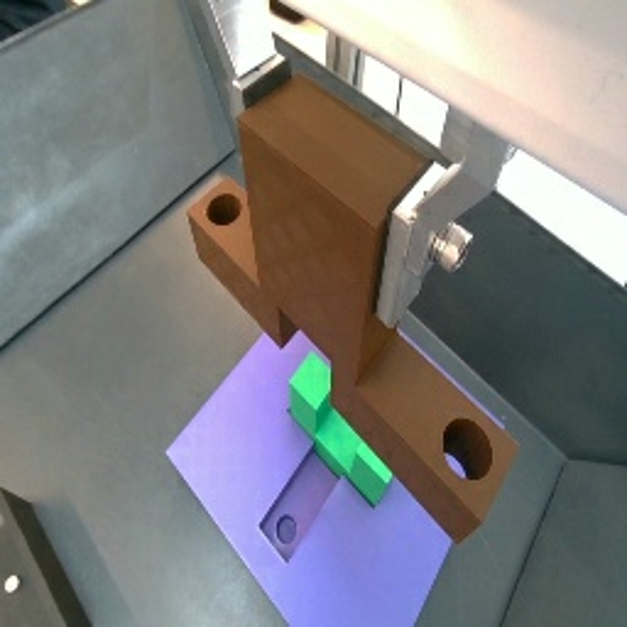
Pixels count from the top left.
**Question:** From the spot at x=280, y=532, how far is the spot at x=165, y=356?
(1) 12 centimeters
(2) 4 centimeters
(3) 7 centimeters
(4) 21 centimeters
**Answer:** (4) 21 centimeters

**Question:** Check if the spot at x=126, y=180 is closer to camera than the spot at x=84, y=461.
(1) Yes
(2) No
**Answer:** (2) No

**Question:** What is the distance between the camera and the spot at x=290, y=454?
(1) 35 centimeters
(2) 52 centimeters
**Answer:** (1) 35 centimeters

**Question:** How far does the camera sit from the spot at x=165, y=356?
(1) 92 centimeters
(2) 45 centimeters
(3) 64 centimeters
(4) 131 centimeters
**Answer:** (2) 45 centimeters

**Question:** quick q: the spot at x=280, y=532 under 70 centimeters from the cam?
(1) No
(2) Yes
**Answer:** (2) Yes

